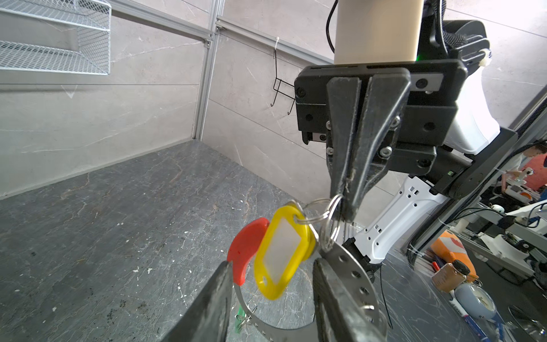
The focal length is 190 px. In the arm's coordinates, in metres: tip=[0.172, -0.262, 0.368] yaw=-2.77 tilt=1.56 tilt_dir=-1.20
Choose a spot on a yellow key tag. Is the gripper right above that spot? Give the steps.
Yellow key tag: pixel (281, 251)
Spot straight below the gripper: (271, 272)
Offset right in the picture ≈ 0.000 m
Offset up in the picture ≈ 0.001 m
Picture right, in the arm's axes = (cos(yaw), sin(yaw)) = (cos(-2.77), sin(-2.77)) = (-0.932, -0.363)
Picture up, in the arm's axes = (-sin(yaw), cos(yaw)) = (0.363, -0.932)
Move = offset right × picture right + offset up × picture up = 0.000 × (-0.932, -0.363) + 0.001 × (0.363, -0.932) = (0.000, -0.001) m
Goal = tip + move = (0.172, -0.262) + (0.000, -0.001) = (0.172, -0.263) m
Distance to move = √(0.000² + (-0.001)²) = 0.001 m
Lined up (within 0.02 m)? 0.001 < 0.02, so yes
